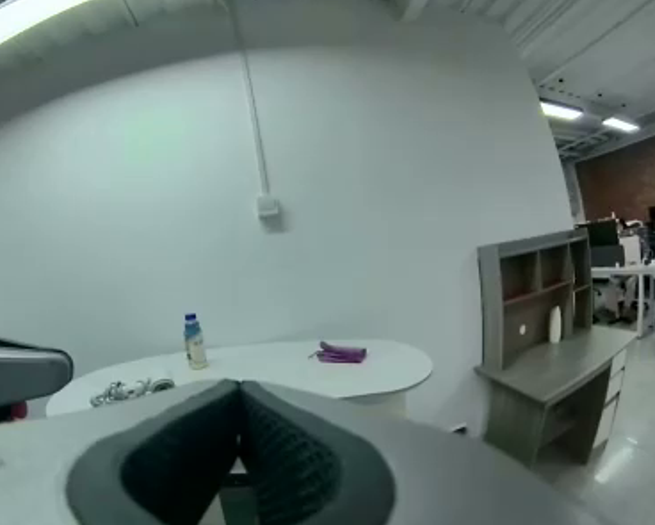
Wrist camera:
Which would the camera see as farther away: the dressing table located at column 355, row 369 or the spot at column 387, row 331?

The spot at column 387, row 331.

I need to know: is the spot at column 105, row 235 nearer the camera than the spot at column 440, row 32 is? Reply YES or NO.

YES.

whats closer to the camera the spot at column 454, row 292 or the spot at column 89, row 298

The spot at column 89, row 298.

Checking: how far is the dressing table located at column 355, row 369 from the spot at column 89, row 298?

Around 116.5 centimetres.

